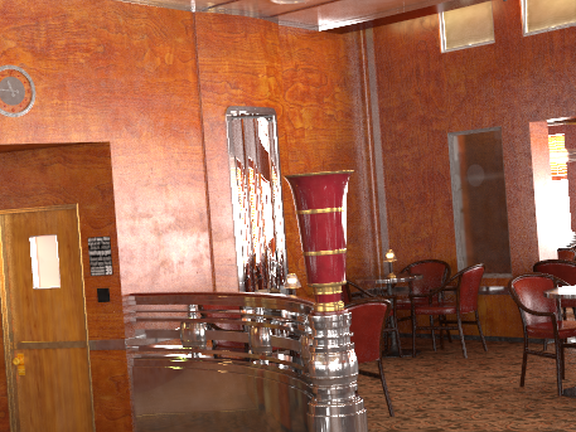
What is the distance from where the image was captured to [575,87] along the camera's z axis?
32.3ft

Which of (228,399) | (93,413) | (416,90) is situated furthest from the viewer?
(416,90)

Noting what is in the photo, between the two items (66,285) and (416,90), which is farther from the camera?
(416,90)

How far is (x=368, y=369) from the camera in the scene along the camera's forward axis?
9.58 meters

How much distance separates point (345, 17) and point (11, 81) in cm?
373

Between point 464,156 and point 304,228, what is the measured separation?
5.19 meters

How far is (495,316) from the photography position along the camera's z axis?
10.7 meters

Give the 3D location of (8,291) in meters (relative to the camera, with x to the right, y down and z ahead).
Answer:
(-2.26, 0.61, 9.06)

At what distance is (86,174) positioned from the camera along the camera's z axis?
867 centimetres

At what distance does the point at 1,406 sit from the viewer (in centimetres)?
906

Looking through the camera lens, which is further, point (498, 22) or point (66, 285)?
point (498, 22)

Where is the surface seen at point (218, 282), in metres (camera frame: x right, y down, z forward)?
(-0.59, 0.57, 9.50)

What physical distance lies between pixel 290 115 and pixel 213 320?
10.1 feet

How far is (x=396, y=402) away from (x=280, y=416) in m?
1.05

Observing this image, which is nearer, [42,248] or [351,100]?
[42,248]

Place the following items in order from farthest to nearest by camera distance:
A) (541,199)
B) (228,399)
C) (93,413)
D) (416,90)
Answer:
1. (416,90)
2. (541,199)
3. (93,413)
4. (228,399)

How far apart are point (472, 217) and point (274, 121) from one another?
7.35 feet

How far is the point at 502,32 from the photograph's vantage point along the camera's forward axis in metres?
10.5

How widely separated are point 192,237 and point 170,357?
123 cm

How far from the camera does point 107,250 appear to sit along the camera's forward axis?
8619mm

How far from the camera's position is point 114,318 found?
8.63 meters

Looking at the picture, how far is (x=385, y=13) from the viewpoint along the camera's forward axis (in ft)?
34.3

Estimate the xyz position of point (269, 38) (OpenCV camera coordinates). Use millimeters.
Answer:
(-172, -1626, 10214)
